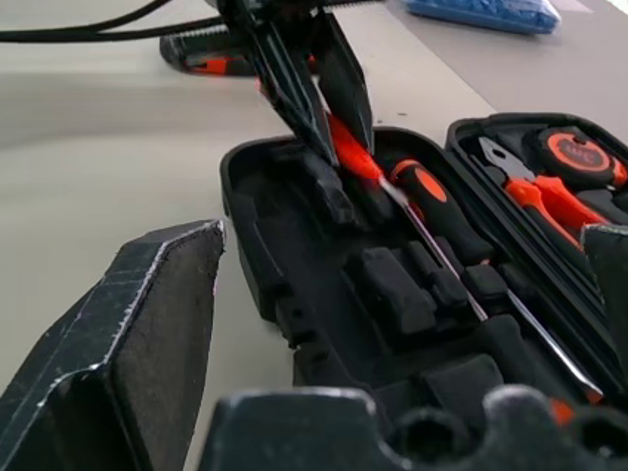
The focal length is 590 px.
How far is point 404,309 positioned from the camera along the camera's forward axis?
25.6cm

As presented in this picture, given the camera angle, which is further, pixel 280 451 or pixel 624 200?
pixel 624 200

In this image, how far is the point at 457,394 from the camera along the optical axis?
0.733 ft

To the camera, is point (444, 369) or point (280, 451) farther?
point (444, 369)

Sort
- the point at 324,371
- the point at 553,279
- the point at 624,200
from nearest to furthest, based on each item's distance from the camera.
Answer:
the point at 324,371 < the point at 553,279 < the point at 624,200

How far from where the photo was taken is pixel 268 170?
1.055 feet

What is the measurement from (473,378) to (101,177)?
0.216 metres

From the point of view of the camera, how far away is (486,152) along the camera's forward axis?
14.17 inches

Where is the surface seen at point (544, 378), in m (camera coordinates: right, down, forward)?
(0.098, 0.060, 0.239)

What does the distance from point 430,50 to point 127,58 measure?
26.2cm

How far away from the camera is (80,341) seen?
0.064 meters

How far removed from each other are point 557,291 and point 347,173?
0.125 meters

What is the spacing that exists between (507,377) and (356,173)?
0.429ft

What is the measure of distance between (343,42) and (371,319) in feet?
0.458

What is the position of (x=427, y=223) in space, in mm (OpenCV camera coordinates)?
(62, -7, 307)

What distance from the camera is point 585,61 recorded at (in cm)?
57.6

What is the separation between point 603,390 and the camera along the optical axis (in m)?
0.242

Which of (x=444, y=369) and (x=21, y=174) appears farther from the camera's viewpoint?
(x=21, y=174)

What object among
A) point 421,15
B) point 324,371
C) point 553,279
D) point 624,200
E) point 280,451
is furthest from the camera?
point 421,15

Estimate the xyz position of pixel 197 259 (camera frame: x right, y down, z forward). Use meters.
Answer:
(-0.017, 0.003, 0.090)

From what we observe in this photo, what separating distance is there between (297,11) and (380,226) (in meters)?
0.115

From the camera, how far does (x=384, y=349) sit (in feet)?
0.834

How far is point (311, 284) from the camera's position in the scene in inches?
10.72
